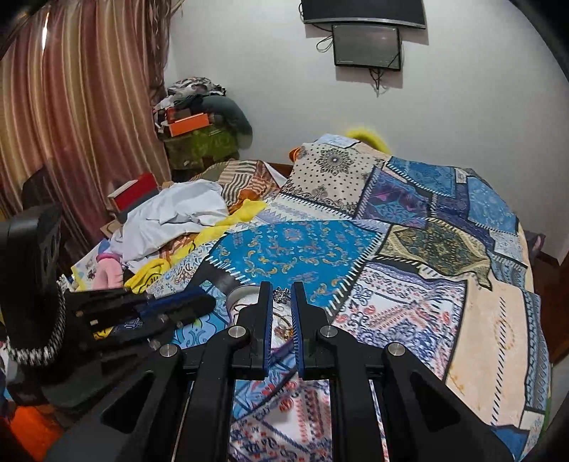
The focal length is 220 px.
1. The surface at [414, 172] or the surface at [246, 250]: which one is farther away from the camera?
The surface at [414, 172] lies farther out.
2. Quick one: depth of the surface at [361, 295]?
About 274 mm from the camera.
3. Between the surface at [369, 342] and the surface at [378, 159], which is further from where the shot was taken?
The surface at [378, 159] lies farther out.
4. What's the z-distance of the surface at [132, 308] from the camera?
Its depth is about 149 mm.
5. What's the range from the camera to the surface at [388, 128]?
It's about 1123 mm away.
